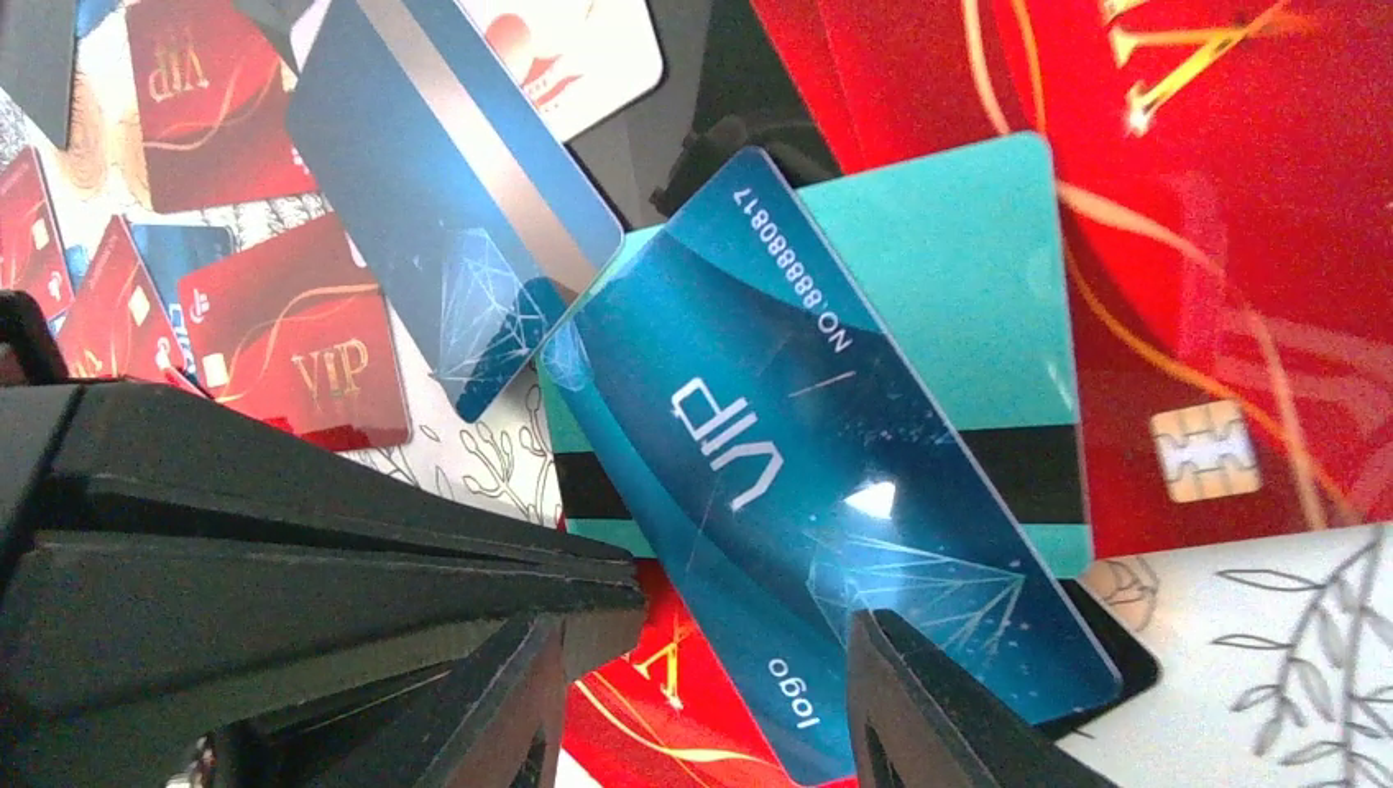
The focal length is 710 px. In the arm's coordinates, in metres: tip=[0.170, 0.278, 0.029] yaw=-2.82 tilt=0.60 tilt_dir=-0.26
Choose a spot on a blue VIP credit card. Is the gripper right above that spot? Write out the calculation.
Blue VIP credit card: pixel (810, 496)
Going straight down, the gripper lands at: (768, 606)
Error right in the picture ≈ 0.007 m
Error up in the picture ≈ 0.019 m
Picture right, in the arm's axes = (cos(yaw), sin(yaw)) = (cos(-2.82), sin(-2.82)) = (-0.949, -0.316)
Picture up, in the arm's axes = (-sin(yaw), cos(yaw)) = (0.316, -0.949)
Move = error right × picture right + error up × picture up = 0.007 × (-0.949, -0.316) + 0.019 × (0.316, -0.949) = (-0.001, -0.020) m
New position = tip + move = (0.170, 0.278) + (-0.001, -0.020) = (0.169, 0.258) m
Distance to move = √((-0.001)² + (-0.020)²) = 0.02002 m
Lined up (within 0.02 m)? 0.02002 ≥ 0.02, so no
